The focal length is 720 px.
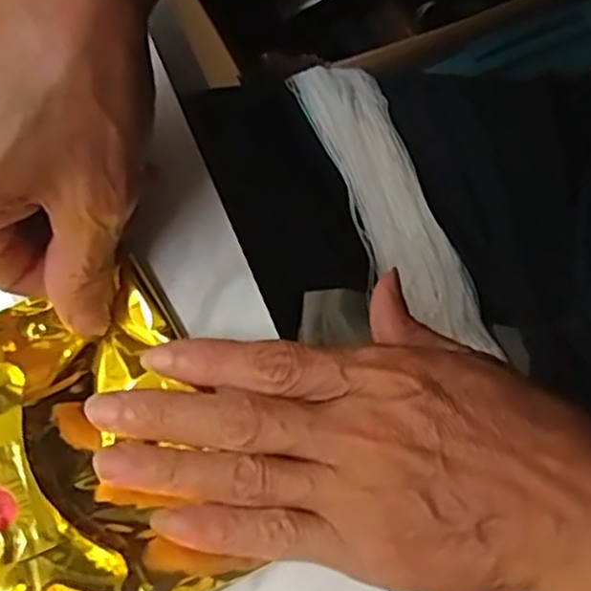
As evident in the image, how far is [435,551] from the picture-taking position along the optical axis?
23.4 cm

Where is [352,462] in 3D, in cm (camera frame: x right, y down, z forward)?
(2.0, 5.7, 24.2)

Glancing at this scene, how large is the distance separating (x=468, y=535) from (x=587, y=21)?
22.77 inches

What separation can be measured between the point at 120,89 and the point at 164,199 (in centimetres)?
7.4

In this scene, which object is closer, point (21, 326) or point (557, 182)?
point (21, 326)

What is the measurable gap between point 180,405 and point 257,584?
2.78 inches

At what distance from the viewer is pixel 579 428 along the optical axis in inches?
9.45

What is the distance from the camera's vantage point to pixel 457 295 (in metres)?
0.52

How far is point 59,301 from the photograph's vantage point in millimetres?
276

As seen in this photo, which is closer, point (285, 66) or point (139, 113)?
point (139, 113)

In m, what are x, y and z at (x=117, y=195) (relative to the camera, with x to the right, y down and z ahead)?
(-0.058, -0.033, 0.245)

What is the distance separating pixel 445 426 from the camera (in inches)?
9.46

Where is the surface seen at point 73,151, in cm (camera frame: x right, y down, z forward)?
(-6.8, -4.4, 23.3)

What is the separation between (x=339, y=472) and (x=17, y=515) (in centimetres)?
11.4

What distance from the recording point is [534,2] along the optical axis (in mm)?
661

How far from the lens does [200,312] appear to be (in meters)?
0.29

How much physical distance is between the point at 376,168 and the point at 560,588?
0.32 metres

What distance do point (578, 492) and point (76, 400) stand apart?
0.18 meters

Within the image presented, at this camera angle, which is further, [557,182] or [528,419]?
[557,182]

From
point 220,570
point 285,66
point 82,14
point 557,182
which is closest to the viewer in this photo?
point 82,14

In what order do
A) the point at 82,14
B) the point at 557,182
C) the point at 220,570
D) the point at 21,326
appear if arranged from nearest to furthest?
the point at 82,14, the point at 220,570, the point at 21,326, the point at 557,182

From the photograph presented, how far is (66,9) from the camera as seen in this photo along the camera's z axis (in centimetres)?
22.0

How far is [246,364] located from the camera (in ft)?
0.86
